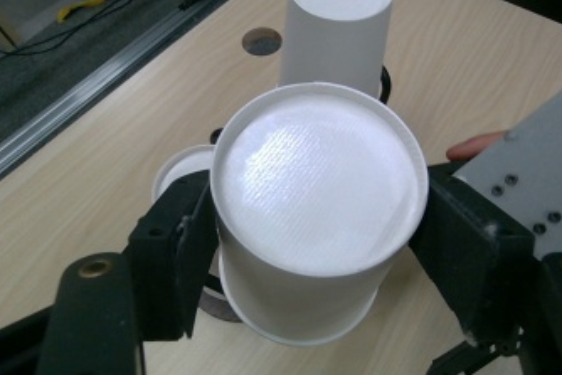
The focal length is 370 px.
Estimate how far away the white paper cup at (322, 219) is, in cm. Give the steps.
True size ~ 4.5 cm
Edges: (215, 157), (391, 259)
Apparent size = sqrt((391 - 215)**2 + (259 - 157)**2) = 203 px
Distance from the camera = focal length * true size / apparent size = 370 * 4.5 / 203 = 8.2 cm
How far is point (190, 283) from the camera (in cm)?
7.7
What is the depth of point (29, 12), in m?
1.420
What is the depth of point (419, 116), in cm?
38.8
